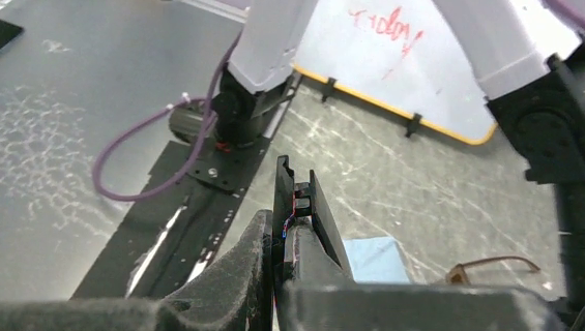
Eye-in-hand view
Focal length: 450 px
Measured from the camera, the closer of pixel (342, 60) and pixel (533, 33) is pixel (533, 33).
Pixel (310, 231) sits 123 mm from the camera.
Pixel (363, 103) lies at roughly 763 mm from the camera.
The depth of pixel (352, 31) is 718 mm.
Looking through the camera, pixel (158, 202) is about 581 mm away.
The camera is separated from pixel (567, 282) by 330 mm.
